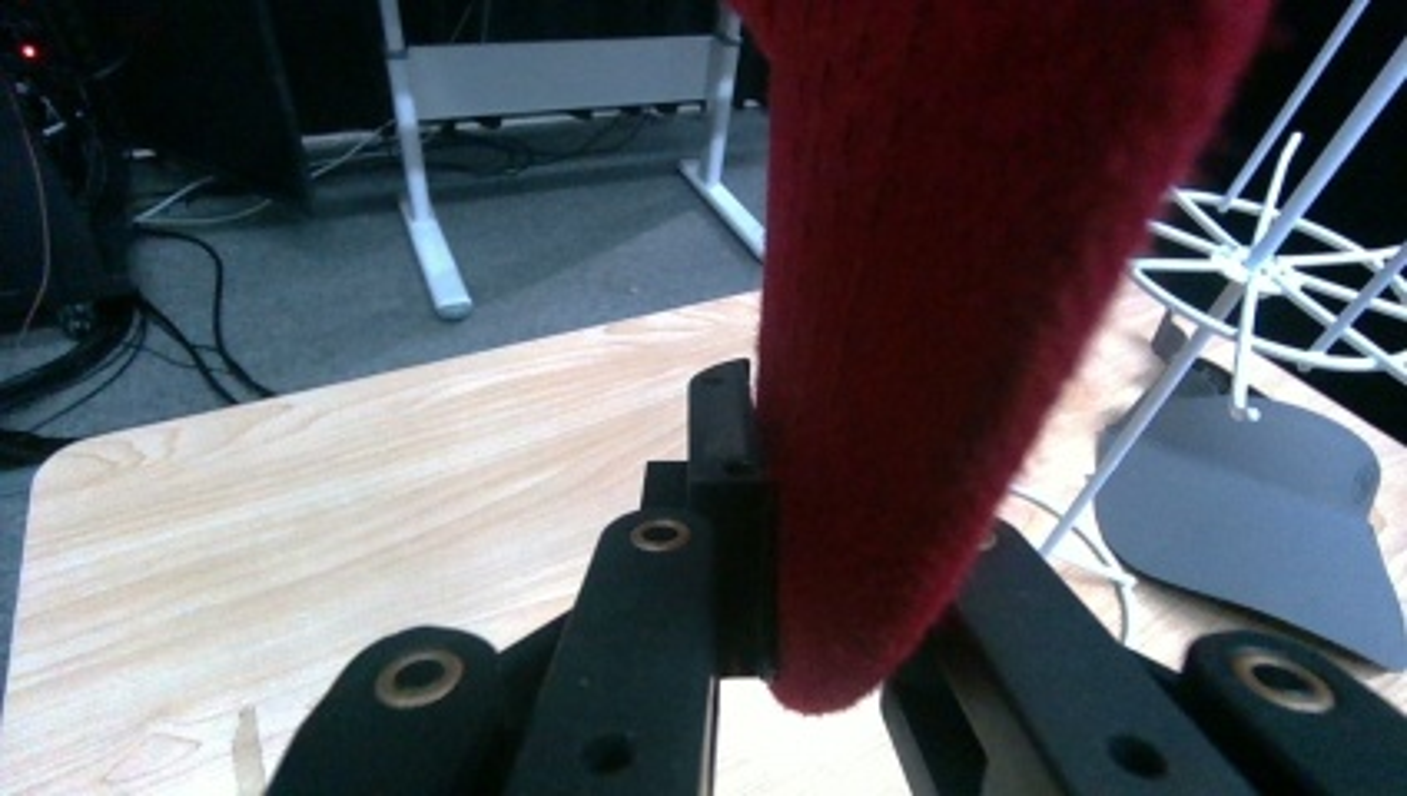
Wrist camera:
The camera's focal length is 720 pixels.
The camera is thirty-one centimetres above the table.
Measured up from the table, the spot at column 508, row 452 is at zero centimetres.
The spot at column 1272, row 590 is three centimetres above the table.
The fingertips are twenty-three centimetres off the table.
